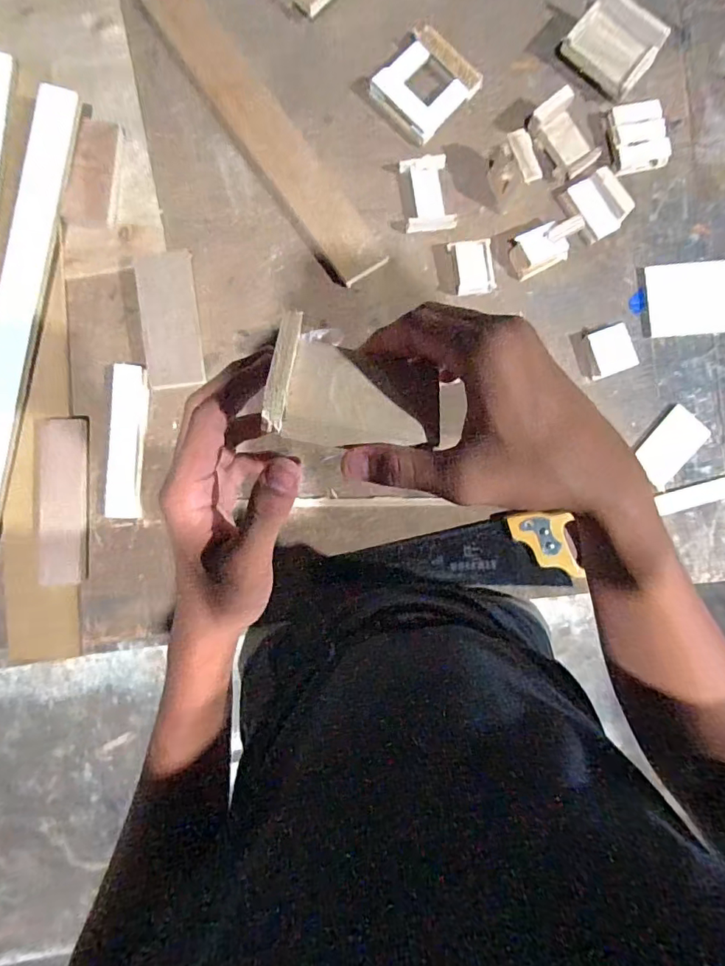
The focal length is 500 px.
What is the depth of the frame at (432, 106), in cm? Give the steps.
Edge pixels: (456, 51), (390, 120)
True size ≈ 13.3 cm
Apparent size = √((456 - 390)² + (120 - 51)²) = 95 px
Distance from the camera = focal length · true size / apparent size = 500 · 13.3 / 95 = 70.0 cm
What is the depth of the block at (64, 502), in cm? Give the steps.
Edge pixels: (61, 418), (61, 587)
True size ≈ 22.4 cm
Apparent size = 587 - 418 = 169 px
Distance from the camera = focal length · true size / apparent size = 500 · 22.4 / 169 = 66.3 cm
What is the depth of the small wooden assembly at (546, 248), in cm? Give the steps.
Edge pixels: (509, 261), (584, 224)
True size ≈ 11.4 cm
Apparent size = √((584 - 509)² + (261 - 224)²) = 84 px
Distance from the camera = focal length · true size / apparent size = 500 · 11.4 / 84 = 67.9 cm
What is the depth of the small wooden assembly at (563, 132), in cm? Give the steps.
Edge pixels: (543, 102), (582, 173)
True size ≈ 11.1 cm
Apparent size = √((582 - 543)² + (173 - 102)²) = 81 px
Distance from the camera = focal length · true size / apparent size = 500 · 11.1 / 81 = 68.5 cm
